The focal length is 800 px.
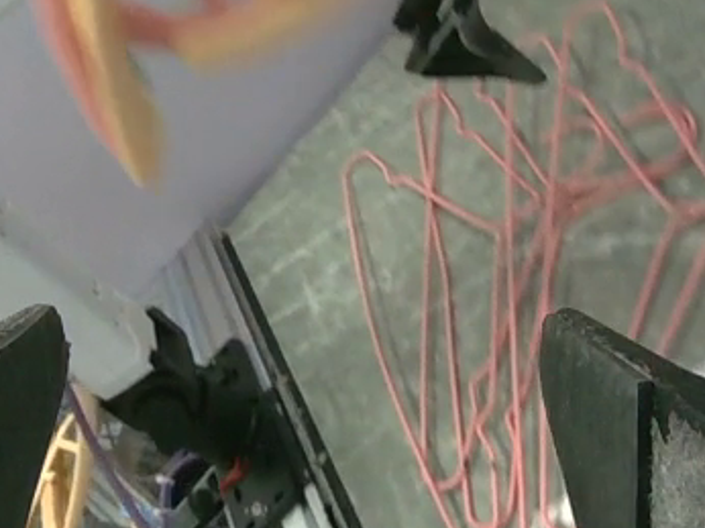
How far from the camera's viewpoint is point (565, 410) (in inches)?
5.32

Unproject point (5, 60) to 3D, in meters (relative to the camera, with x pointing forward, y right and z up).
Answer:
(0.738, -0.329, 0.193)

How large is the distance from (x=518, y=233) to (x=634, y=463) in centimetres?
50.5

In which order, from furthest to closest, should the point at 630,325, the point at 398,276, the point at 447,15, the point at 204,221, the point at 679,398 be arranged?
the point at 204,221
the point at 398,276
the point at 630,325
the point at 447,15
the point at 679,398

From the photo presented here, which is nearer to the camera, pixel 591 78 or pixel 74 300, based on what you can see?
pixel 74 300

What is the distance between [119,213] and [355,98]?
0.948 feet

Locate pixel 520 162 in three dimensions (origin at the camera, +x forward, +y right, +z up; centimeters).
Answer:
(63.1, 13.2, 8.0)

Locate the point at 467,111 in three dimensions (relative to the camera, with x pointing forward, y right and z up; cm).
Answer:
(70.0, 10.1, 13.4)

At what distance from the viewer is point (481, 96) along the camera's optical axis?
69.5 cm

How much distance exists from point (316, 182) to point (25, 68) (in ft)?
0.991

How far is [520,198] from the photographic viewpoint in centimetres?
61.3

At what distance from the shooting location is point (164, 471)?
2.514ft

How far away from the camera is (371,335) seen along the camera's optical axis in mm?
662

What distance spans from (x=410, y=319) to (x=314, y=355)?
105 mm

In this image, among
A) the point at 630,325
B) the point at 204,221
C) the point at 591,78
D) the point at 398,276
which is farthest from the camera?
the point at 204,221

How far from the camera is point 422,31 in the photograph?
0.444m

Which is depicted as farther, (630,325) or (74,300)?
(74,300)

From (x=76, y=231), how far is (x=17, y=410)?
0.788m

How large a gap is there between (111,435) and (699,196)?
0.613 metres

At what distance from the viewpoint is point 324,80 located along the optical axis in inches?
34.38

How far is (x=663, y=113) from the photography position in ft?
1.826

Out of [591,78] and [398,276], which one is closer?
[591,78]

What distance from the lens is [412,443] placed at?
1.902 feet
